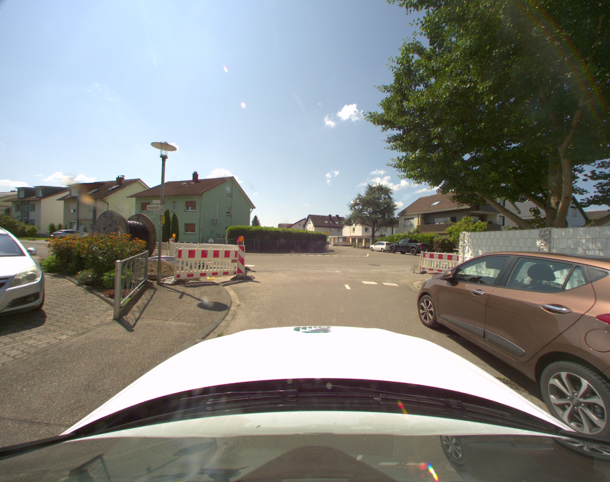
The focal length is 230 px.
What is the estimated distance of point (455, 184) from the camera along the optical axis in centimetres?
722

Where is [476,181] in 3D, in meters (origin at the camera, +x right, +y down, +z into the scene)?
(4.39, -1.52, 6.00)

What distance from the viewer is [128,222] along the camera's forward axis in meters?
10.2

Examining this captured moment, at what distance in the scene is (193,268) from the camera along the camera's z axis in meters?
9.21

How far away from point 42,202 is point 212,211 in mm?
35179

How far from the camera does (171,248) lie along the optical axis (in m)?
11.9

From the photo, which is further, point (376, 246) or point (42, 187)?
point (42, 187)

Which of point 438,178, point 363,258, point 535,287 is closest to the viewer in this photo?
point 535,287

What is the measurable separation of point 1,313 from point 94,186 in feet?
157

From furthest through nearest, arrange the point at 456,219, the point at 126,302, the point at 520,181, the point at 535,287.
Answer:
the point at 456,219
the point at 520,181
the point at 126,302
the point at 535,287

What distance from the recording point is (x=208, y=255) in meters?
7.72

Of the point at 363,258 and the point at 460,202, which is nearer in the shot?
the point at 460,202

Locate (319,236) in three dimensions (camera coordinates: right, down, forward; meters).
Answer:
(1.30, -0.41, 29.04)

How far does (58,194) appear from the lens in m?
40.9

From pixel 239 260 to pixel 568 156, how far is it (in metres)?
9.36

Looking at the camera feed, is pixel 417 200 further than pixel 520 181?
Yes

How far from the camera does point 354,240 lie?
2281 inches

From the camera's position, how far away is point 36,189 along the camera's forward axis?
4070 centimetres

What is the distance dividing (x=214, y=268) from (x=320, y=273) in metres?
4.87

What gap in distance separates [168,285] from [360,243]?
5147 centimetres

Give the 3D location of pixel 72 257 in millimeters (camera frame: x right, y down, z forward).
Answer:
(-7857, 585, 7565)

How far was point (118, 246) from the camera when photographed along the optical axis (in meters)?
6.32

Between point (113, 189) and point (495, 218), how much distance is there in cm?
5788
